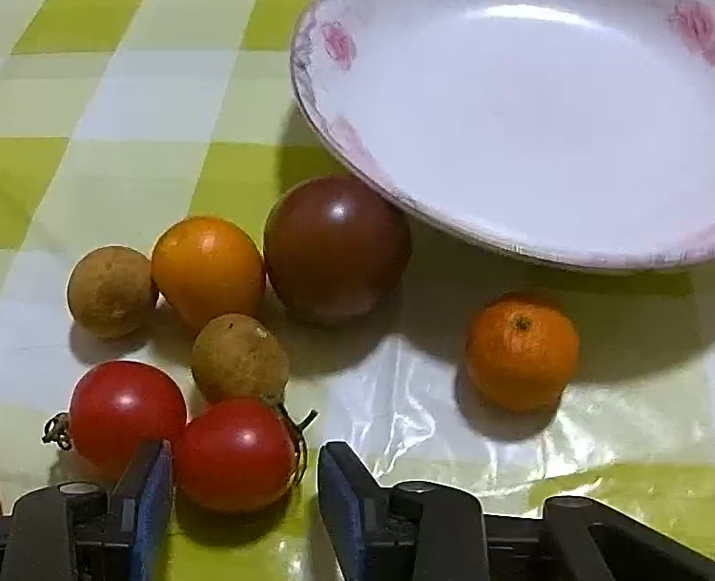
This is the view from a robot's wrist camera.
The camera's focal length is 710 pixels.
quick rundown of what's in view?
A table with a green and white checked cloth has a floral-rimmed plate at the top. Below it are two red tomatoes, a dark brownish-red round one, two small tan-brown round fruits and two orange ones. Black gripper jaws come in from the bottom edge.
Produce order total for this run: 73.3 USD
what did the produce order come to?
73.3 USD
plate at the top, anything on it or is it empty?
The visible part of the plate is empty.
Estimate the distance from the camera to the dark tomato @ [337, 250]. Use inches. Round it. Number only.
7
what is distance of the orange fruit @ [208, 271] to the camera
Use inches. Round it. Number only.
7
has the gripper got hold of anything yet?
No, the jaws are apart and don't appear to be gripping anything.
